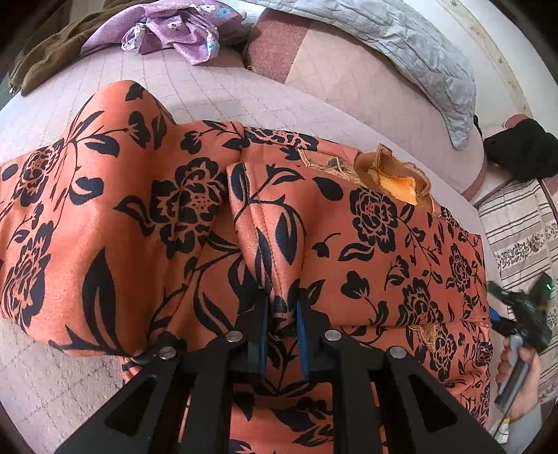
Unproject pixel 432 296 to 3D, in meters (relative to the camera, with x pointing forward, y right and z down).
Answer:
(0.160, 0.150, 0.054)

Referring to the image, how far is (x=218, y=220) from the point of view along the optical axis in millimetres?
124

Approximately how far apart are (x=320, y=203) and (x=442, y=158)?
18.66 inches

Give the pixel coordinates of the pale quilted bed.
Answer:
(209,101)

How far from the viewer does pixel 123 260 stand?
0.237 feet

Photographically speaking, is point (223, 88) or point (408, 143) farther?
point (408, 143)

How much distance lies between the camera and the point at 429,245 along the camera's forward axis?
183 mm

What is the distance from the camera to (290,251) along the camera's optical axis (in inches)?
4.38

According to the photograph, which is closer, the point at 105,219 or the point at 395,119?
the point at 105,219

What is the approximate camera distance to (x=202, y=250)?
0.375ft

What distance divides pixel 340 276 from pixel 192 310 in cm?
9.0

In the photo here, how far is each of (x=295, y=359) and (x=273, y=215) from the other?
0.083 meters

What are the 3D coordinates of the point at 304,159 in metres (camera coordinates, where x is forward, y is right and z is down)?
(0.176, 0.024, -0.070)

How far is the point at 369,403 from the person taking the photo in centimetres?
4.3

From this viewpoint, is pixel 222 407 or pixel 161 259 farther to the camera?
pixel 161 259

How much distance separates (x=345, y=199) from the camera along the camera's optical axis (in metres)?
0.148

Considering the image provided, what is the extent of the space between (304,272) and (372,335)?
69 millimetres

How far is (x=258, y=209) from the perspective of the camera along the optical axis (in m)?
0.117
